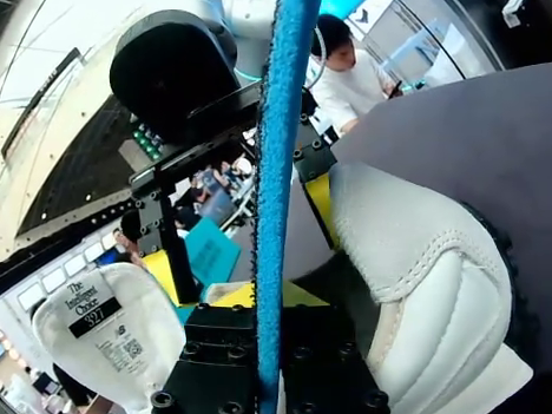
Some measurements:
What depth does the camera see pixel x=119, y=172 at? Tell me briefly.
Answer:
The distance between the lens and pixel x=119, y=172 is 637.8 centimeters.
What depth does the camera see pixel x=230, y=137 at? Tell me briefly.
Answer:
The distance between the lens and pixel x=230, y=137 is 15.4 centimeters.
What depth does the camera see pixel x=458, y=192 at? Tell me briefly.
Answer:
The distance between the lens and pixel x=458, y=192 is 18.5 centimeters.
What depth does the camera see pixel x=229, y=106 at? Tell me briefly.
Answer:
The distance between the lens and pixel x=229, y=106 is 14.6 centimeters.
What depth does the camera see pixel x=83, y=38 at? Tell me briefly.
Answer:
The distance between the lens and pixel x=83, y=38 is 302.6 centimeters.
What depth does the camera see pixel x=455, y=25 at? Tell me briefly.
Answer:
The distance between the lens and pixel x=455, y=25 is 101.3 centimeters.
